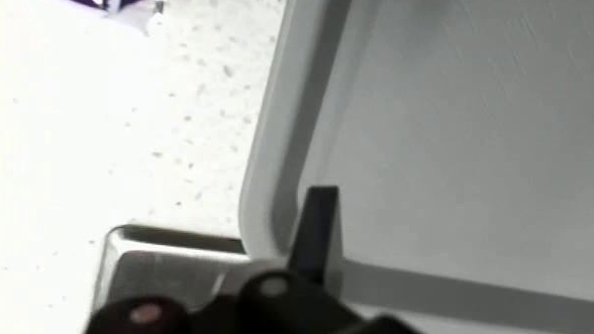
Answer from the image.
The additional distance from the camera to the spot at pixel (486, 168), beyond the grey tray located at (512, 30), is 3.6cm.
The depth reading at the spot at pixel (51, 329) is 32.8cm.
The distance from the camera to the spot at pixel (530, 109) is 24.9cm.
